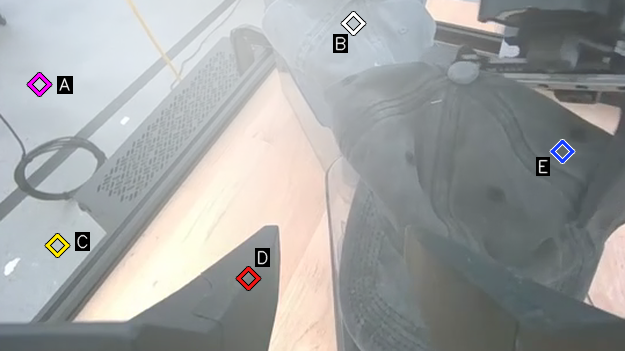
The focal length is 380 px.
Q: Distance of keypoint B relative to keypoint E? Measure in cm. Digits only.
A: 22.6
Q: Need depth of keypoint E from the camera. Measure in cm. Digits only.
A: 19.2
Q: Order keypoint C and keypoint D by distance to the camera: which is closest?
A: keypoint D
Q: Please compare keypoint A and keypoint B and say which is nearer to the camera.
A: keypoint B
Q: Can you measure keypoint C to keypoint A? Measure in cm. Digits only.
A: 106.0
